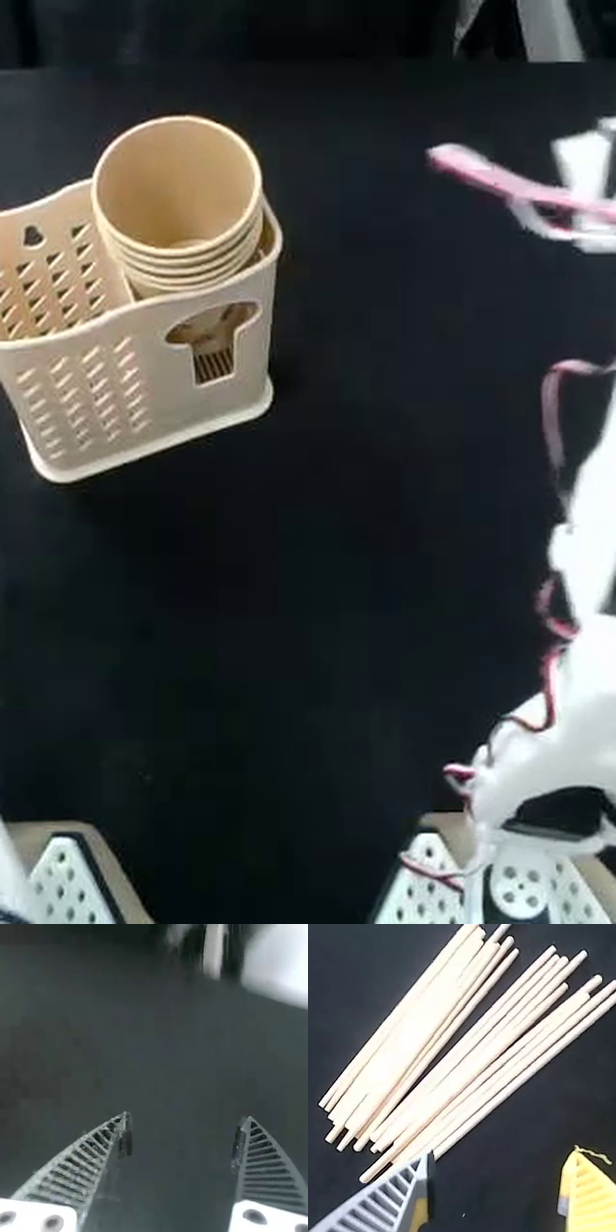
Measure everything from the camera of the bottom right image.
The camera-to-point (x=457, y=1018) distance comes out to 27.0 centimetres.
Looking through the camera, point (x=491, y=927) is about 29.7 centimetres away.
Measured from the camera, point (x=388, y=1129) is 25.5 centimetres away.
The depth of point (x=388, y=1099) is 26.3 centimetres.
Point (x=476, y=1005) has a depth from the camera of 27.6 centimetres.
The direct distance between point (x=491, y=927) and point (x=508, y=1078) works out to 11.5 centimetres.
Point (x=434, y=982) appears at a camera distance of 28.5 centimetres.
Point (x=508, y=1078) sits 24.9 centimetres from the camera.
